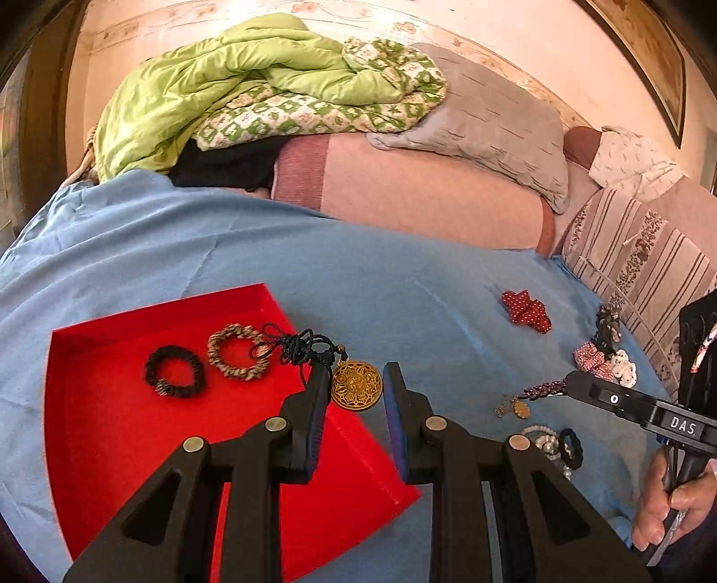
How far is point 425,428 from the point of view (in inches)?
3.01

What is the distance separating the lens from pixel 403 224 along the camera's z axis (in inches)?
23.11

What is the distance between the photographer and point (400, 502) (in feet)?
0.524

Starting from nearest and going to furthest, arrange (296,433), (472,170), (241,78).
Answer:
1. (296,433)
2. (241,78)
3. (472,170)

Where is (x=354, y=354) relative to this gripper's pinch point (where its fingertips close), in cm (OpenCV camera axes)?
(-0.2, 2.0, 14.4)

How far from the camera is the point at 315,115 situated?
0.455m

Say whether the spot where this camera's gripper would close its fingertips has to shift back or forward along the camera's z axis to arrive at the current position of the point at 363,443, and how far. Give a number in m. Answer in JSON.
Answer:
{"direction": "forward", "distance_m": 0.048}

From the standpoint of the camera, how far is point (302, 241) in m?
0.425

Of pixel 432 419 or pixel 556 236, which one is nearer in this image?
pixel 432 419

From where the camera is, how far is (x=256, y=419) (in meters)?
0.189

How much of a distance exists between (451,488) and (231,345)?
0.229 metres

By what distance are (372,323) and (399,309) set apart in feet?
0.171

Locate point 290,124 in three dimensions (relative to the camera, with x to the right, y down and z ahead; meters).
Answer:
(-0.131, -0.347, 0.455)

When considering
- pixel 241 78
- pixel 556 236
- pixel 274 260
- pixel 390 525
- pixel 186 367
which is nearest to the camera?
pixel 390 525

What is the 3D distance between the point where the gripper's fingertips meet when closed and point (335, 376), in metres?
0.012

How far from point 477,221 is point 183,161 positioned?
700 millimetres

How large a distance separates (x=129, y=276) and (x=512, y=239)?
826 millimetres

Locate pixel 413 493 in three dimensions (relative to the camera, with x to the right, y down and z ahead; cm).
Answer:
(3.7, 12.7, 14.5)

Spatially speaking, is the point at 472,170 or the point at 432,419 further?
the point at 472,170

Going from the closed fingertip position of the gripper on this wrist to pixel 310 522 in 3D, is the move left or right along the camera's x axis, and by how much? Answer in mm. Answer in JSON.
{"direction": "left", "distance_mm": 31}

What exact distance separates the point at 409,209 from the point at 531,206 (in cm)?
39.6

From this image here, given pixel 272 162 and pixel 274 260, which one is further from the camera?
pixel 272 162

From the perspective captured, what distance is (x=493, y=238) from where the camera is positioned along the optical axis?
2.116 feet

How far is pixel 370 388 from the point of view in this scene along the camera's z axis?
0.395 ft

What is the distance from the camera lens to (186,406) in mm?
175

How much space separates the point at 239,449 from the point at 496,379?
11.95 inches

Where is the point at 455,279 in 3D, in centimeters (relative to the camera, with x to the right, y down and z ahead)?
(17.0, -3.5, 45.0)
